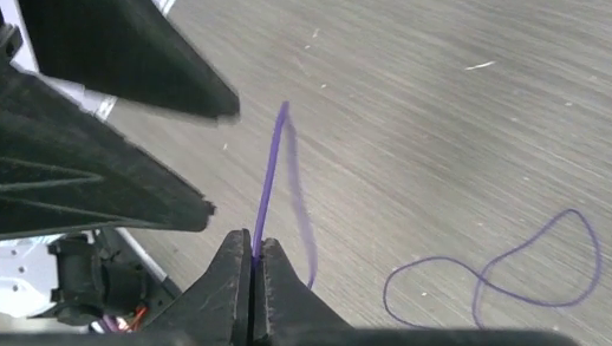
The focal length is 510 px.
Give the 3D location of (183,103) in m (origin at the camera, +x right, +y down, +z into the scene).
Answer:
(-0.044, -0.025, 0.180)

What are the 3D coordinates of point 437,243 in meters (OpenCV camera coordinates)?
(0.117, 0.064, 0.467)

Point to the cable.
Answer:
(272,169)

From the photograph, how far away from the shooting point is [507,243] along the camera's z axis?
44.1cm

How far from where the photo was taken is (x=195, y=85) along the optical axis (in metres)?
0.174

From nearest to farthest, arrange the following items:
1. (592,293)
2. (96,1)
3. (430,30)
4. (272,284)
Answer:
(272,284) < (96,1) < (592,293) < (430,30)

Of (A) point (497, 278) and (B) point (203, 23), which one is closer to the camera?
(A) point (497, 278)

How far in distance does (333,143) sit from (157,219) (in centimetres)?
39.4

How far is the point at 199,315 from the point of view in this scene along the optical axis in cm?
8.5

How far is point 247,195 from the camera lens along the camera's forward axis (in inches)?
22.74

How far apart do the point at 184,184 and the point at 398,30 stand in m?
0.432

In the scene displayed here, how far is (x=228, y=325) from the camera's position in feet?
0.266

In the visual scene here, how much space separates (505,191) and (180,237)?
365mm

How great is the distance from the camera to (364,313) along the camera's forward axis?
48.4 centimetres

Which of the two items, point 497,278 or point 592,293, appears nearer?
point 592,293

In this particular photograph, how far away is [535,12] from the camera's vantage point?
474mm

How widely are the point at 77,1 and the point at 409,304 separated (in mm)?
393

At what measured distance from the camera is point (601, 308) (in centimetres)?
40.0
